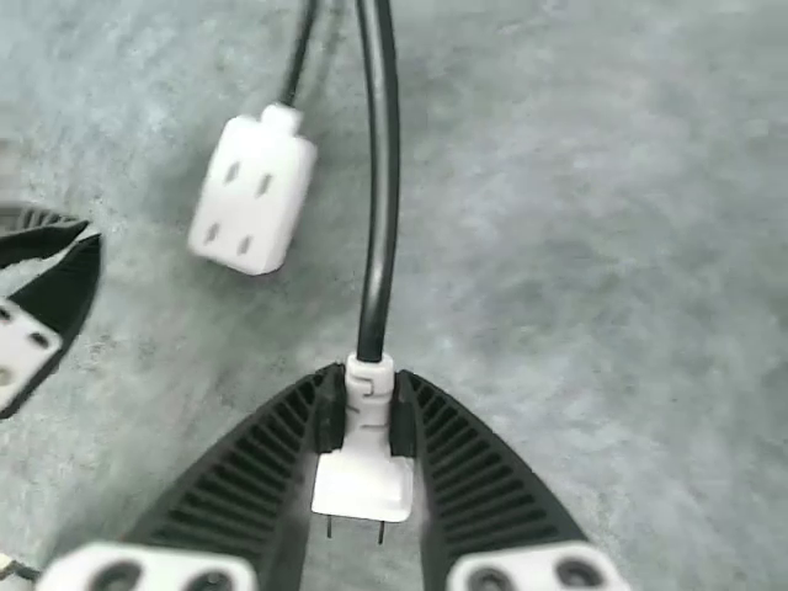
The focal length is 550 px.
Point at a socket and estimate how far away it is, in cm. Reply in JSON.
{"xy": [254, 197], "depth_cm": 19.1}
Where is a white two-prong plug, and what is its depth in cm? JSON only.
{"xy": [363, 462], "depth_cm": 12.8}
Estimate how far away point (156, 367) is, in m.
0.22
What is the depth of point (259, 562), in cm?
7.7
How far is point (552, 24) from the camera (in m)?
0.20
